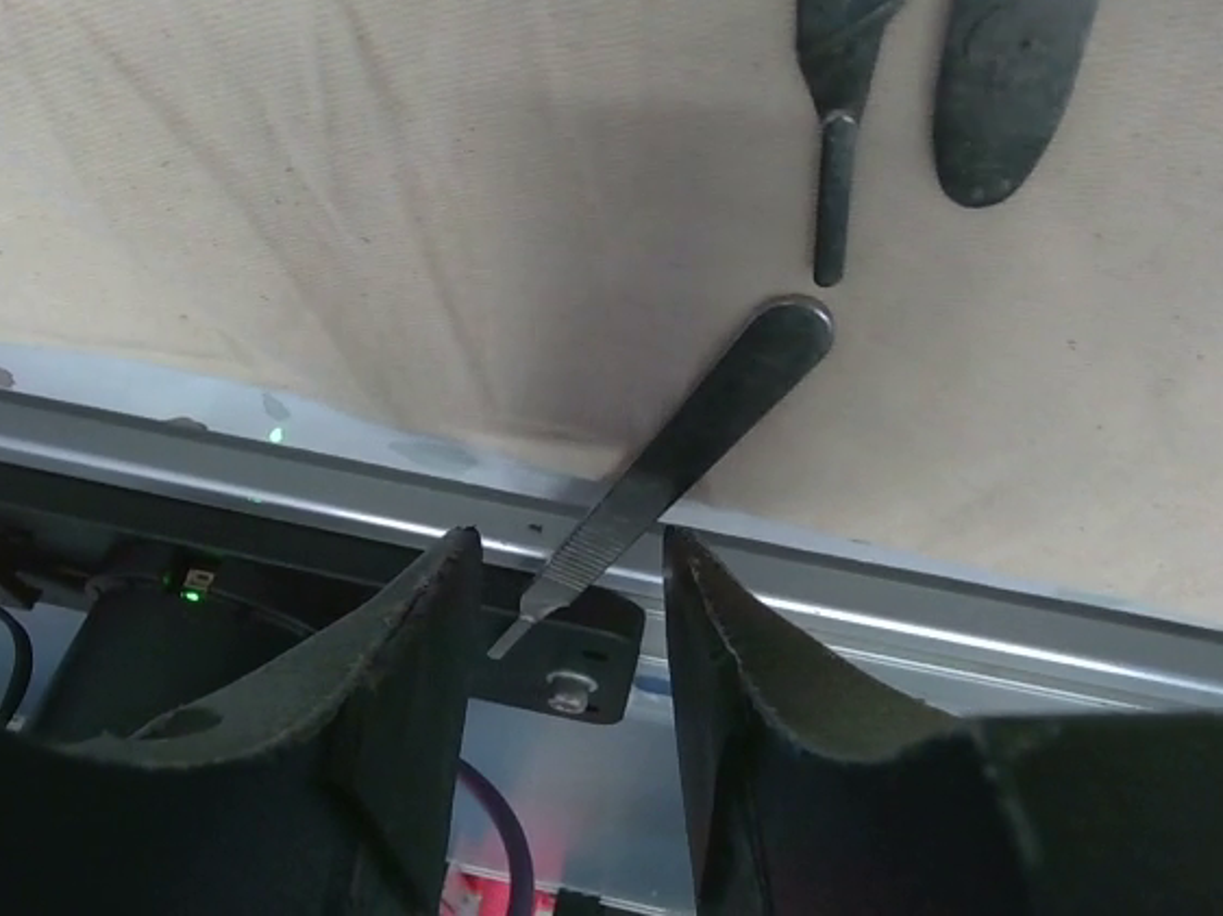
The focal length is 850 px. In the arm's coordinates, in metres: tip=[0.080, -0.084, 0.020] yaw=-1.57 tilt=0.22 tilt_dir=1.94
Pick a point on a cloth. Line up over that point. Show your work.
Cloth: pixel (442, 155)
Where the gripper would land: (585, 491)
Gap right in the image ≈ -0.016 m
Gap up in the image ≈ 0.071 m
Image right, in the arm's axes = (cos(yaw), sin(yaw)) = (cos(-1.57), sin(-1.57)) = (0.001, -1.000)
Image up, in the arm's axes = (-sin(yaw), cos(yaw)) = (1.000, 0.001)
Move = gap right * image right + gap up * image up = -0.016 * (0.001, -1.000) + 0.071 * (1.000, 0.001) = (0.071, 0.016) m
New position = tip + move = (0.080, -0.084) + (0.071, 0.016) = (0.151, -0.068) m
Length of the move = sqrt(0.071^2 + 0.016^2) = 0.073 m
Lined up already (within 0.02 m)? 0.073 >= 0.02, so no
